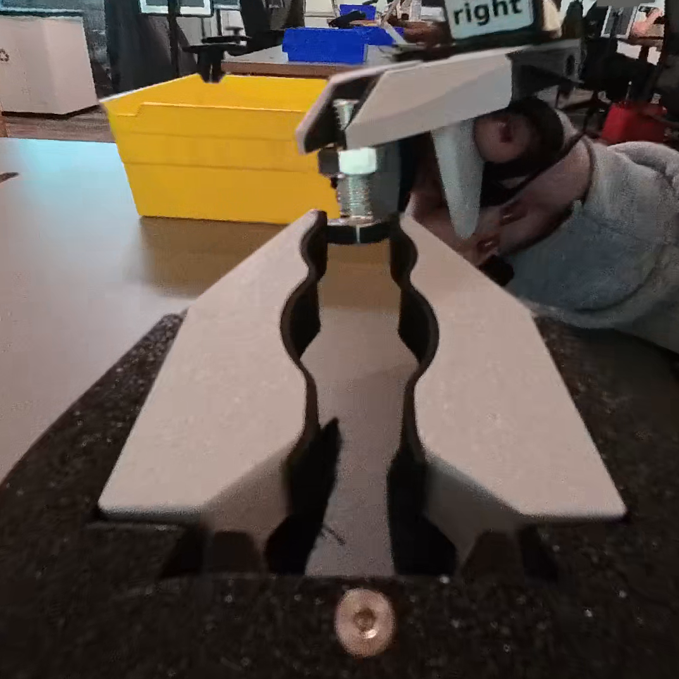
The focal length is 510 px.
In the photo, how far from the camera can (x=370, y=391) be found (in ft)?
0.88

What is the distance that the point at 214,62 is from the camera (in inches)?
76.91

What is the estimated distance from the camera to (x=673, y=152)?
0.25 meters

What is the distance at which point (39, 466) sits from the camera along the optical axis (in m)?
0.07

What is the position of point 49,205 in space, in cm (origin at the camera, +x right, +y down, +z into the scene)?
(-27.7, -13.2, 48.5)

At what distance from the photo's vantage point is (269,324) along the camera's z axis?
9.4 centimetres

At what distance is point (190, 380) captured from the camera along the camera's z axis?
3.29 inches

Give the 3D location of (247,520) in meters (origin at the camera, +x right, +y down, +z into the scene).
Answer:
(-0.012, 0.023, 0.072)

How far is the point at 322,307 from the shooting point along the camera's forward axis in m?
0.34

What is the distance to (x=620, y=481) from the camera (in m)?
0.07

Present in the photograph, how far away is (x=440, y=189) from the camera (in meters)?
0.21

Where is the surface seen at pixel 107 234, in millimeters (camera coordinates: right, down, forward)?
(-195, -92, 431)
